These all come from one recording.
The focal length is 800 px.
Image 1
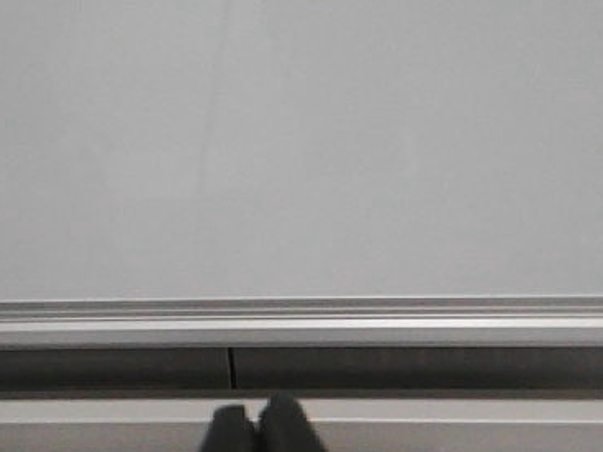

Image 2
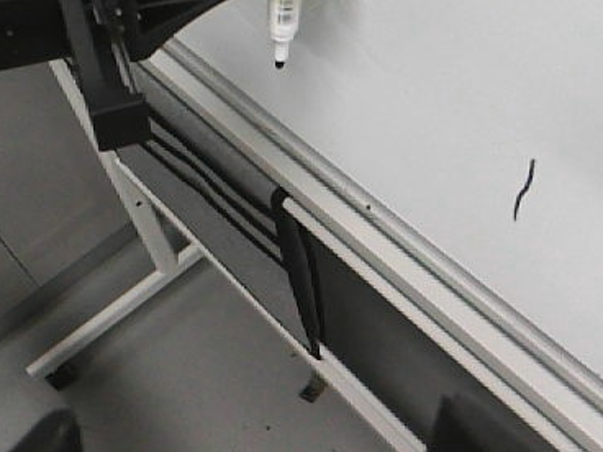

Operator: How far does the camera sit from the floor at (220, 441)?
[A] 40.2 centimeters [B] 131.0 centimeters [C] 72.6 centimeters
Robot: B
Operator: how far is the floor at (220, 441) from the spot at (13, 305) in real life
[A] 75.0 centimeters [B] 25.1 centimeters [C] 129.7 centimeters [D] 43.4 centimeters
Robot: D
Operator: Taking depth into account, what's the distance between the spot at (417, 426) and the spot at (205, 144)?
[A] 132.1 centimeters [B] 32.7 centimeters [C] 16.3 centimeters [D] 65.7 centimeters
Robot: B
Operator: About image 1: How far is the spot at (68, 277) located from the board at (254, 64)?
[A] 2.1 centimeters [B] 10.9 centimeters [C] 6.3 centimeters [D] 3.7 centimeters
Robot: B
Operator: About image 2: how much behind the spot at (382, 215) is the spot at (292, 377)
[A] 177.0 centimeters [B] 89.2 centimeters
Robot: B
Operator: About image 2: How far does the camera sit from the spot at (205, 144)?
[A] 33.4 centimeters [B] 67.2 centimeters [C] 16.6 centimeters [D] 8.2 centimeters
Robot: B
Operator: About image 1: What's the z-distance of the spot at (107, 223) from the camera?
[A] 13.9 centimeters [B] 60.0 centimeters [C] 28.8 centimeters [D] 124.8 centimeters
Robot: C
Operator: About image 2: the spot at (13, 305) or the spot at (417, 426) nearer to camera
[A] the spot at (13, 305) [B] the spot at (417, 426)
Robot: B
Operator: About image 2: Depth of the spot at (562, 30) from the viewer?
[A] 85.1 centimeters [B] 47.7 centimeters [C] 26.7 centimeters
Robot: C
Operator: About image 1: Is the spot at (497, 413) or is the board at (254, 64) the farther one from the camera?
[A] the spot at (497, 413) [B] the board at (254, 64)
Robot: A
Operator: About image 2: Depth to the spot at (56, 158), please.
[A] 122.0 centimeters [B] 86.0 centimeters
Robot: A
